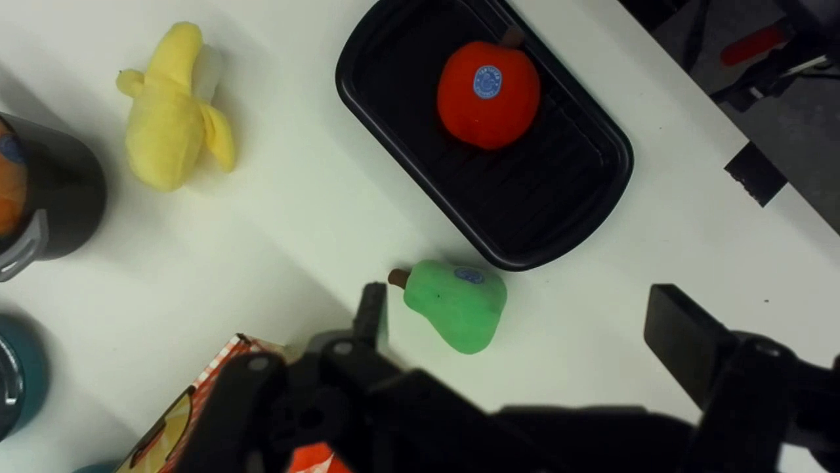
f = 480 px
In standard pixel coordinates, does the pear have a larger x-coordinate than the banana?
Yes
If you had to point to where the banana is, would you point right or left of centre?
Left
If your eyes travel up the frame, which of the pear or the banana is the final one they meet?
The banana
